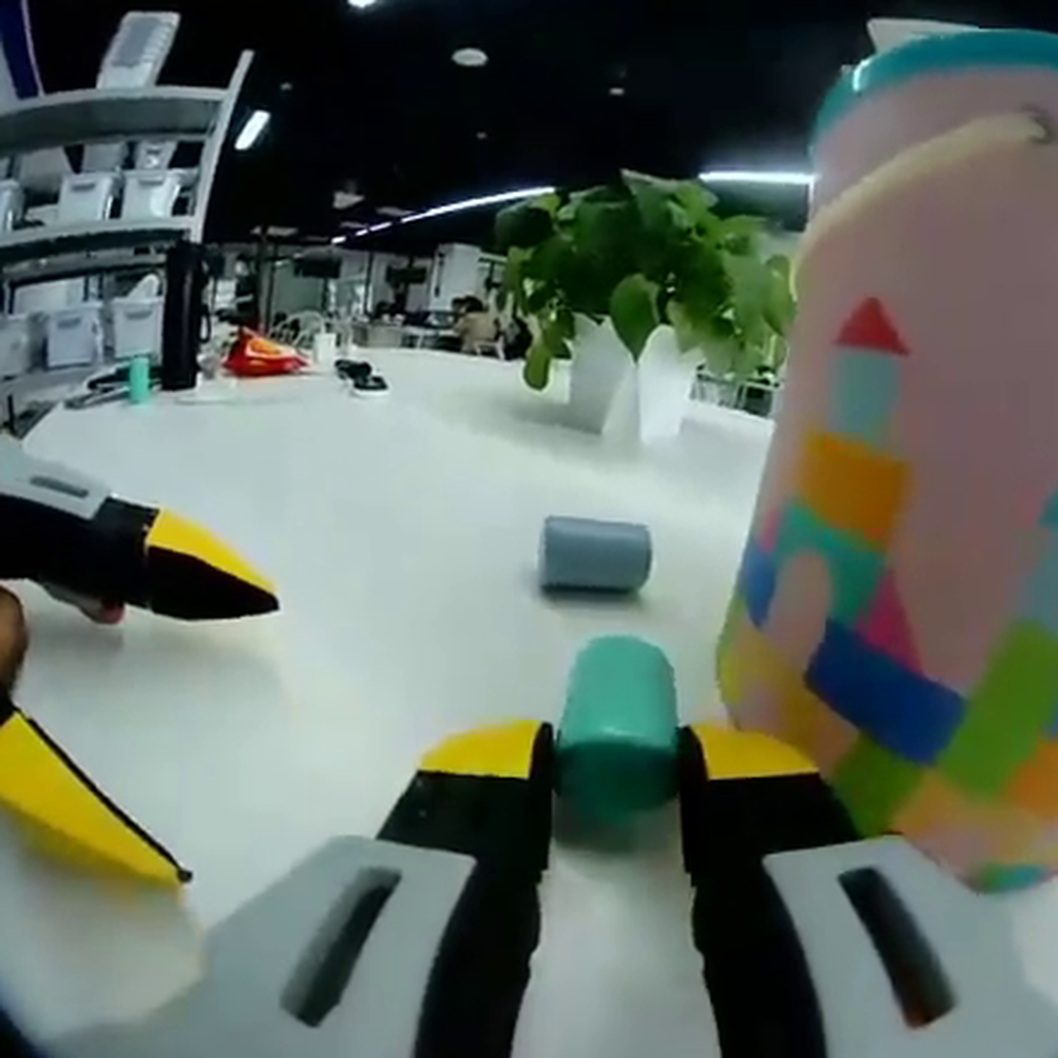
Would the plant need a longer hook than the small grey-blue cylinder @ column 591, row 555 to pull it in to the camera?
yes

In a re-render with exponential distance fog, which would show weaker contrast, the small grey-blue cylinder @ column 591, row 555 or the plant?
the plant

